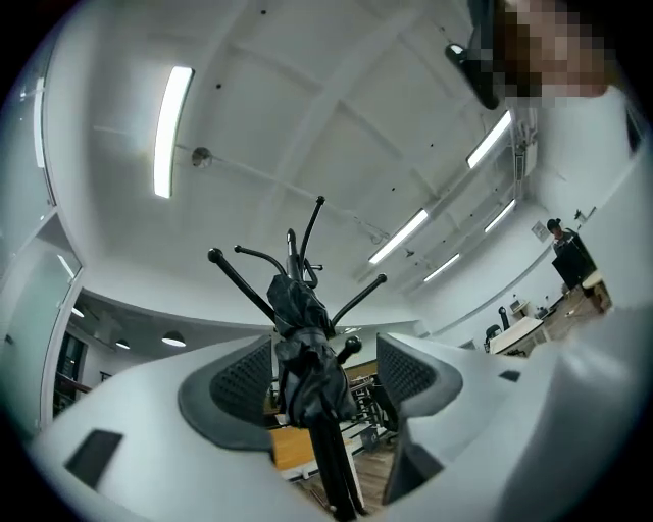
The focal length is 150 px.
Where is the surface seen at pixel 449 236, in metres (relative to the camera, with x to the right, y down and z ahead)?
(3.567, -0.725, 3.753)

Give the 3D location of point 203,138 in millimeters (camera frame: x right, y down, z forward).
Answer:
(-1691, -1694, 1430)

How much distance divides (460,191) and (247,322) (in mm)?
4817

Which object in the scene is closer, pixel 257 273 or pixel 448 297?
pixel 257 273

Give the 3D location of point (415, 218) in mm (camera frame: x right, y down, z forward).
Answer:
(1363, -648, 2121)

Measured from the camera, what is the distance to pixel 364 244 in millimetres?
3709

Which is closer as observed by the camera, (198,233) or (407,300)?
(198,233)

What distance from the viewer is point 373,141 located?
1.997 meters

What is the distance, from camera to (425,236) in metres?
3.609

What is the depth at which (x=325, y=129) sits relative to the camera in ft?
5.964

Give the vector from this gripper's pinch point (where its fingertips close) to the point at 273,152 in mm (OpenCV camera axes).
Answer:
(-774, -1638, 1796)

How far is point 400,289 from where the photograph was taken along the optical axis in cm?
522.7

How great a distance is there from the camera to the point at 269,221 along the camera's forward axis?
267.9 centimetres

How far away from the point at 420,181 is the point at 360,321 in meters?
3.325

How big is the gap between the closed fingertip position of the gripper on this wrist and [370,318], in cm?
406.4

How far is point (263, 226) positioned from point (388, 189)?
2.453m

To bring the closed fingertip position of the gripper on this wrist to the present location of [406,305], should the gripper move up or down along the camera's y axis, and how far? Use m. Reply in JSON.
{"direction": "down", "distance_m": 1.559}

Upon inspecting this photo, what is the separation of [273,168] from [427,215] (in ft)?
8.041

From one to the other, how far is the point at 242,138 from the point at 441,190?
380.0cm

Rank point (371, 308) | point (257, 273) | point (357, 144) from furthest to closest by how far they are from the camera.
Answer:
1. point (371, 308)
2. point (257, 273)
3. point (357, 144)

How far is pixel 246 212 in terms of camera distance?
2435 mm

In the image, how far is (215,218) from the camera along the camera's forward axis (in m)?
2.340

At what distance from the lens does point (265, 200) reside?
238.5cm

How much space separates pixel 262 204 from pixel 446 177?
12.014 ft

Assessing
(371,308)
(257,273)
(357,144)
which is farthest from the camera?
(371,308)

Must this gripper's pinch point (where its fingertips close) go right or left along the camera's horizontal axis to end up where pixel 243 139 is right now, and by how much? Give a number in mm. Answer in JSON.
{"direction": "left", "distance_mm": 1156}
